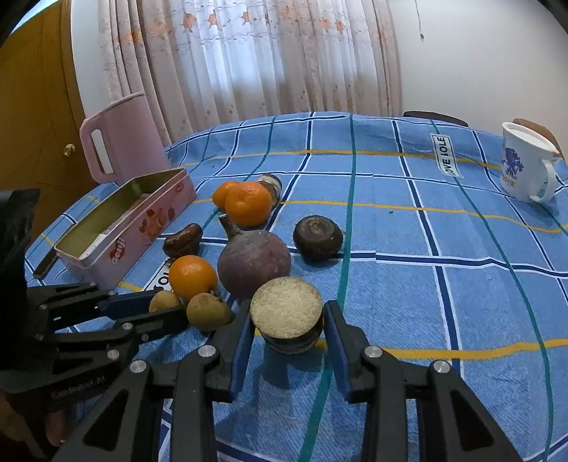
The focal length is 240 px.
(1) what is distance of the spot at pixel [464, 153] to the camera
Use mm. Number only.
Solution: 283
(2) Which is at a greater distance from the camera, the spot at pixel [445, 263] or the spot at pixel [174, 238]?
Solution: spot at pixel [174, 238]
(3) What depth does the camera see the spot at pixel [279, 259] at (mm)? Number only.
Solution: 146
